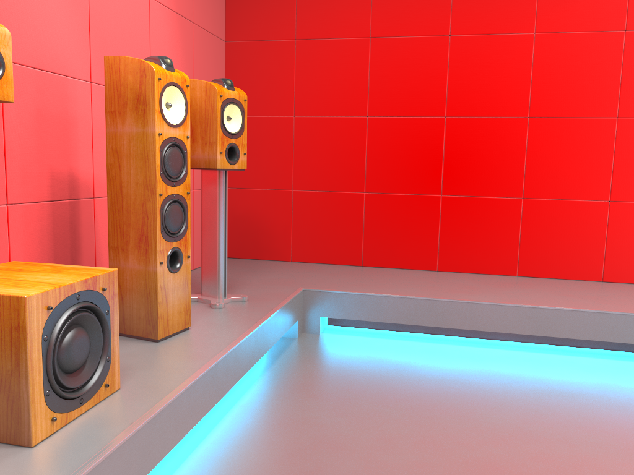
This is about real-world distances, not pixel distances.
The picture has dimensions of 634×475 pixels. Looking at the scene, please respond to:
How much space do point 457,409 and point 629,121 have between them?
2.21m

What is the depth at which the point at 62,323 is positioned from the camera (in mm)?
1332

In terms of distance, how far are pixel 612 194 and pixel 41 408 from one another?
325 centimetres

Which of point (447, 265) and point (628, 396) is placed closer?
point (628, 396)

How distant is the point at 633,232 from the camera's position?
10.9 ft

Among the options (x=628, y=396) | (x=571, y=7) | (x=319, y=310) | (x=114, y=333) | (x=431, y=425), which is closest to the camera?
(x=114, y=333)

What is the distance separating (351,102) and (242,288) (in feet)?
4.84

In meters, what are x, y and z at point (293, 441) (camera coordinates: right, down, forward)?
(-0.08, 0.68, 1.83)

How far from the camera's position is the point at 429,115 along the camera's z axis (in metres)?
3.51

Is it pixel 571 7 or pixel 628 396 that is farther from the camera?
pixel 571 7

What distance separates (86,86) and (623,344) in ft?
9.48

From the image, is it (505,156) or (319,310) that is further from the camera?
(505,156)

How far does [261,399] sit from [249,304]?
1.89ft

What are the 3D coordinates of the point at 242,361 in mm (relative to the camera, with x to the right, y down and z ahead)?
(-286, 476, 2106)

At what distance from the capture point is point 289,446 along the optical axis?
180 centimetres

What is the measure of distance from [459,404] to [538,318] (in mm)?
839

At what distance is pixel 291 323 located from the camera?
2.80m

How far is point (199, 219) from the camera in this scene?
351 cm

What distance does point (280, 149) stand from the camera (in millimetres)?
3761

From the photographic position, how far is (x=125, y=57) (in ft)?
6.40

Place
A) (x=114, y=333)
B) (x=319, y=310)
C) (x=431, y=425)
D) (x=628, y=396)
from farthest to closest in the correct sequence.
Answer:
(x=319, y=310) → (x=628, y=396) → (x=431, y=425) → (x=114, y=333)

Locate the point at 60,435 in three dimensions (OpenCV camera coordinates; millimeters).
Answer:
(-621, 480, 1329)

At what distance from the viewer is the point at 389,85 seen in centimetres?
355
